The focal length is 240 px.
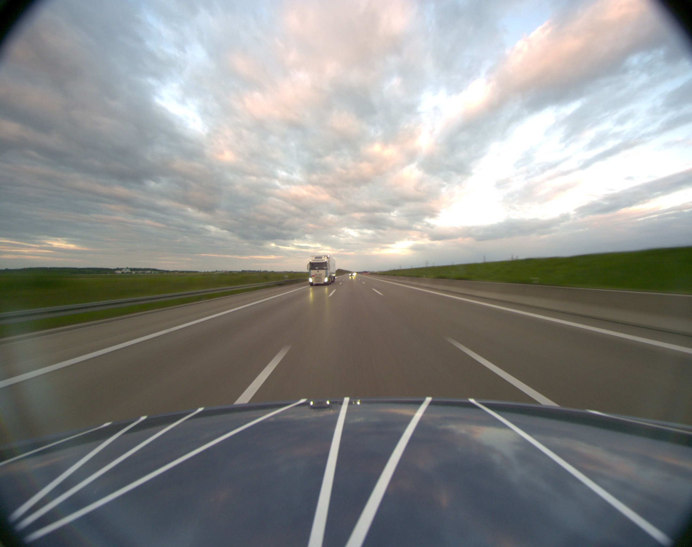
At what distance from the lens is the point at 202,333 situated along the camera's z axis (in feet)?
23.2

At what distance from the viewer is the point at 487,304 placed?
11054 millimetres

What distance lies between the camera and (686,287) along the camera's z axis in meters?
20.3

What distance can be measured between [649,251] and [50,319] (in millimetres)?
46898

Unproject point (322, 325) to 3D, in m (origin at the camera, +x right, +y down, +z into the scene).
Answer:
(-0.79, 1.57, 7.79)

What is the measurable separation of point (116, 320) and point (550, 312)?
15.8 meters

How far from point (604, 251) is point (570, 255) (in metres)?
5.46

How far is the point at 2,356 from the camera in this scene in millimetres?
5406

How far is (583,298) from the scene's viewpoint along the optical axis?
24.2 feet

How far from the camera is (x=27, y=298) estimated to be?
8.96 m

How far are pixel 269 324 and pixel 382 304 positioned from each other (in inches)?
237

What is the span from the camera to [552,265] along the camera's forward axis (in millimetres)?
37921

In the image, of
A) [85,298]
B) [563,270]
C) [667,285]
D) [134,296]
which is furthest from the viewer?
[563,270]

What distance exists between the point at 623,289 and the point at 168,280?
3885 centimetres

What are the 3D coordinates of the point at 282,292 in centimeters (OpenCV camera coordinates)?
(-598, 146, 2238)

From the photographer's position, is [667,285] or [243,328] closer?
[243,328]

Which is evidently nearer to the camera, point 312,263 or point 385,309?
point 385,309

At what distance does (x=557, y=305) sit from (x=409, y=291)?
1131 cm

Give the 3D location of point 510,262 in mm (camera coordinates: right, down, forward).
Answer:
(33297, -2700, 49533)

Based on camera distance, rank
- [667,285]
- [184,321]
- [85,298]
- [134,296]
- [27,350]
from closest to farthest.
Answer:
[27,350] < [184,321] < [85,298] < [134,296] < [667,285]

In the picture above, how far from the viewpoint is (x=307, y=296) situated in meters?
17.3

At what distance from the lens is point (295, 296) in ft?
59.7

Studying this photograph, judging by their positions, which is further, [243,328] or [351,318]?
[351,318]
